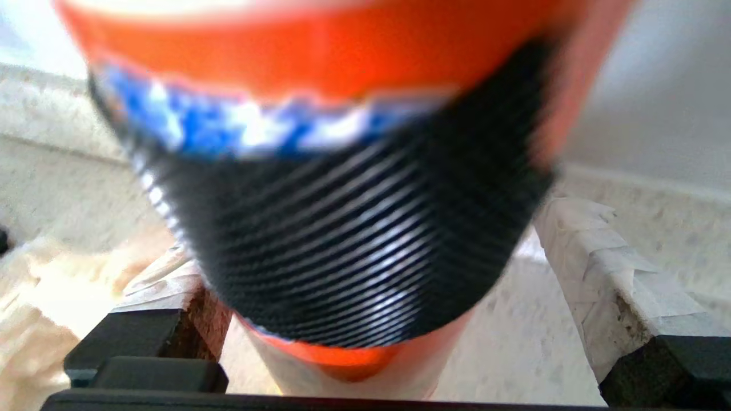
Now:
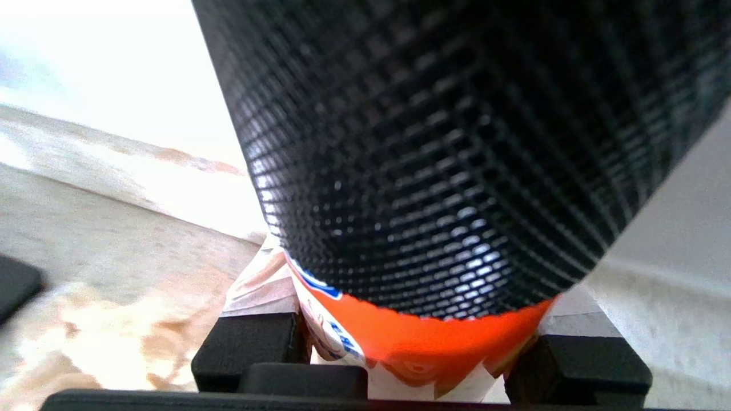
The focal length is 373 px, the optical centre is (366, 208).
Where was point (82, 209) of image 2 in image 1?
[47, 166]
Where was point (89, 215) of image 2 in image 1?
[55, 171]
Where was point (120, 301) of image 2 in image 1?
[93, 253]
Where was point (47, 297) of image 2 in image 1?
[14, 255]
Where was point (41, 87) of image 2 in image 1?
out of view
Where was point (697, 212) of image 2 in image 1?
[709, 111]
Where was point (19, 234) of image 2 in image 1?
out of view
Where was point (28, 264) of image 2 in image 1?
out of view
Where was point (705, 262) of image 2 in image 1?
[715, 167]
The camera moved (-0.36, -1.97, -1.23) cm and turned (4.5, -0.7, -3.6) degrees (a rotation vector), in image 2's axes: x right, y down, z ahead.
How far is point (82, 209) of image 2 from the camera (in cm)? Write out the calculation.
In image 1: (47, 166)
Lens distortion: small
With the camera's turn undone = (47, 166) rotated by (-4.5, 0.7, 3.6) degrees = (60, 176)
Shift in y = 176 - 209 = -33 px
Pixels from centre = 176 - 208 = -32 px
Depth = (focal length * move down - pixels from centre * move ahead) / shift = (373 * (-1.97) - (-32) * (-1.23)) / (-33) = (-734.81 - 39.36) / (-33) = -774.17 / (-33) = 23.5 cm
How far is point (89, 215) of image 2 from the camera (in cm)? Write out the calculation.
In image 1: (55, 171)
Lens distortion: small
With the camera's turn undone = (55, 171) rotated by (-4.5, 0.7, 3.6) degrees = (67, 182)
Shift in y = 182 - 215 = -33 px
Pixels from centre = 182 - 208 = -26 px
Depth = (focal length * move down - pixels from centre * move ahead) / shift = (373 * (-1.97) - (-26) * (-1.23)) / (-33) = (-734.81 - 31.98) / (-33) = -766.79 / (-33) = 23.2 cm
